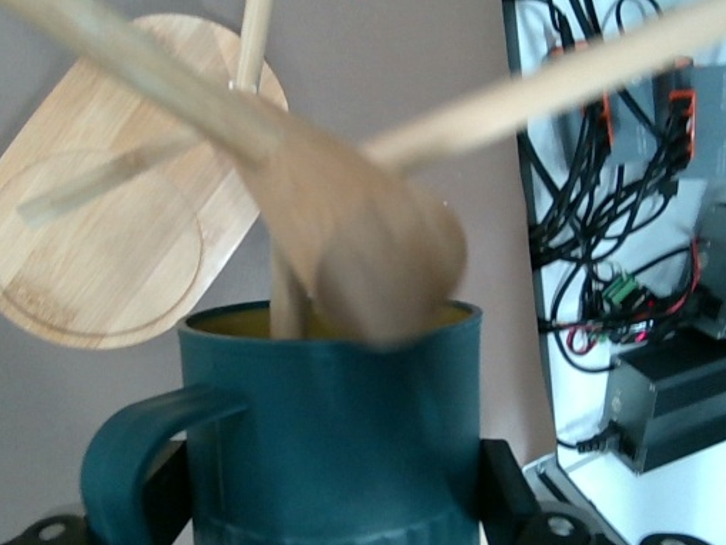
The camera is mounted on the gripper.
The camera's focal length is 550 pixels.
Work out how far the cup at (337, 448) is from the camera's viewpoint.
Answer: around 0.11 metres
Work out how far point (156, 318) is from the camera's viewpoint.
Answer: around 0.37 metres
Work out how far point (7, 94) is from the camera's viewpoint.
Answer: around 0.30 metres
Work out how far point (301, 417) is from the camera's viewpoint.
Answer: around 0.11 metres
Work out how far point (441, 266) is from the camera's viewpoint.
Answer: around 0.08 metres
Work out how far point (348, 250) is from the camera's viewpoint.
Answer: around 0.07 metres
